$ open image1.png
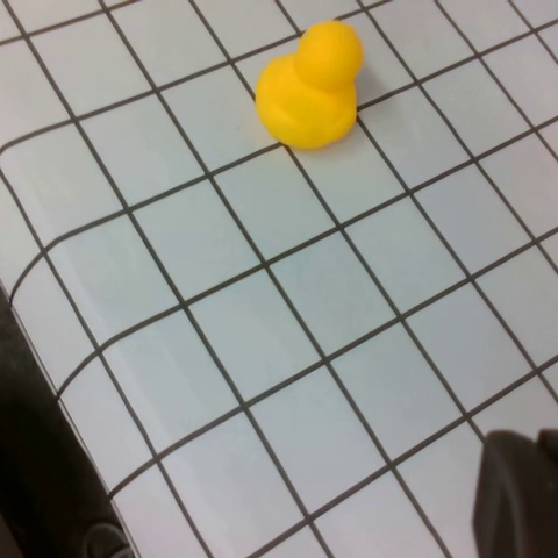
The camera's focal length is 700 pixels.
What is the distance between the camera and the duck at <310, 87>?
30.6 cm

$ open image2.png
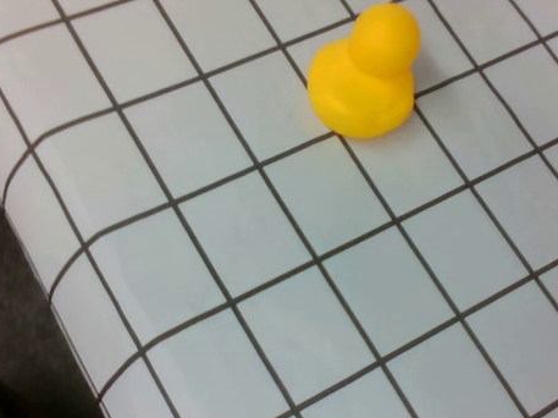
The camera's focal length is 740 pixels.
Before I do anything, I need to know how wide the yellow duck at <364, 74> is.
4.4 cm

